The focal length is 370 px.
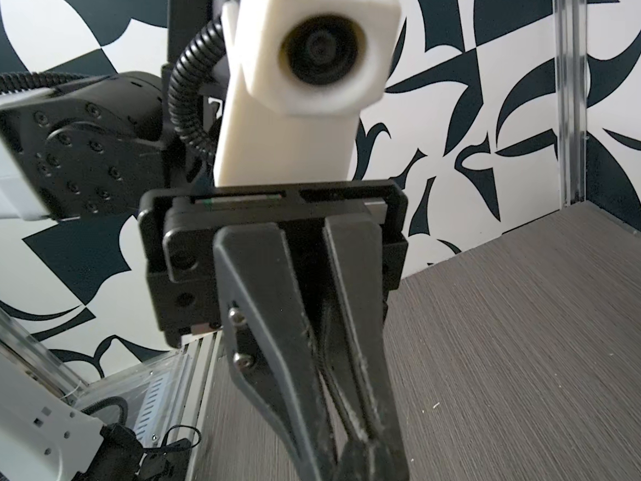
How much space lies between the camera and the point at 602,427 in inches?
13.17

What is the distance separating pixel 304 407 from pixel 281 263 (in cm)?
4.2

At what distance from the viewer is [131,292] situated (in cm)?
70.2

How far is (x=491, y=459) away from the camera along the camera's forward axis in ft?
1.187

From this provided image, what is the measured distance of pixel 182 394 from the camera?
2.131 ft

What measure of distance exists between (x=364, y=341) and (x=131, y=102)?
0.173 meters

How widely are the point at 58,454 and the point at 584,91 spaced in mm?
825

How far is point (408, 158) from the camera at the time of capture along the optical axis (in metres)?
0.622

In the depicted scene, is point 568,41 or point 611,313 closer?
point 611,313

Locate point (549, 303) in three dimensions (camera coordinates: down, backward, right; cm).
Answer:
(8.4, -47.4, 32.4)

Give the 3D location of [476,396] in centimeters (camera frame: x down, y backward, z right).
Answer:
(17.8, -42.1, 19.1)

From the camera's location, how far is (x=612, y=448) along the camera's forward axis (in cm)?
31.8

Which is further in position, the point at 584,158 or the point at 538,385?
the point at 584,158

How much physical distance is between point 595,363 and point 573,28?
46.6cm

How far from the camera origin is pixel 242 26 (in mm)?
92

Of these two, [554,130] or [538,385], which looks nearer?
[538,385]

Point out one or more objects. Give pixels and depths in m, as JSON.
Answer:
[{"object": "grey wood-grain table", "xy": [611, 399], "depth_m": 0.349}]

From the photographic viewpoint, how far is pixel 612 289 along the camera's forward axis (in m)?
0.447
